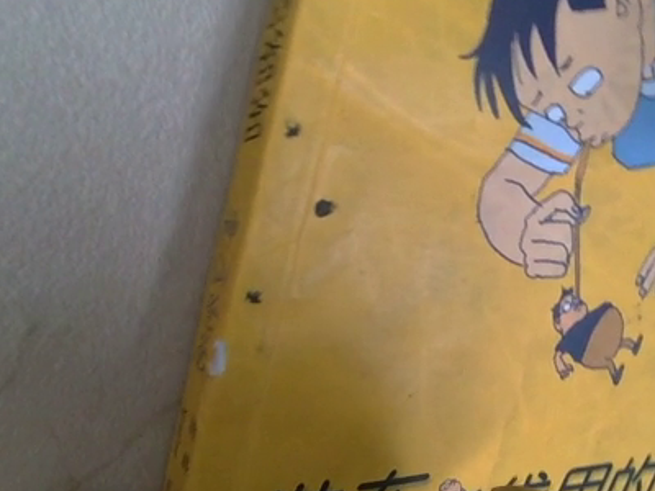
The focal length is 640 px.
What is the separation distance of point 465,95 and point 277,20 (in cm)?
2.9

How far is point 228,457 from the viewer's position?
0.09m

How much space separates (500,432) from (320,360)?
40mm

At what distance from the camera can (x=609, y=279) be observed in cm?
11.7

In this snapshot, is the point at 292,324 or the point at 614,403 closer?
the point at 292,324

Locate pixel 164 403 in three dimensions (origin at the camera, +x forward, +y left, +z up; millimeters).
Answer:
(96, 25, -24)

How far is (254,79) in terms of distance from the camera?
0.09 meters

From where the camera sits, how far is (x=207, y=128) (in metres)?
0.09

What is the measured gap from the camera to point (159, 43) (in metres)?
0.09

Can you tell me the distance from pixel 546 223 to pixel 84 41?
7.6 centimetres

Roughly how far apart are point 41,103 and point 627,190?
9.6 centimetres

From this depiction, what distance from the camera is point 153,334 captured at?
9.4cm

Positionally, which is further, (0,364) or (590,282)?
(590,282)

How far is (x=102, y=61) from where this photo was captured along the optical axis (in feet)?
0.28

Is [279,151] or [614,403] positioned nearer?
[279,151]

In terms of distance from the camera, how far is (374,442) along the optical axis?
0.10 metres

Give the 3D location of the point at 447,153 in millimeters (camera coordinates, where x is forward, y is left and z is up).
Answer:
(96, -18, 14)

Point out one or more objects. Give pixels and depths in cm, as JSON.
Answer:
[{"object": "book", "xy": [446, 306], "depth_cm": 10.1}]
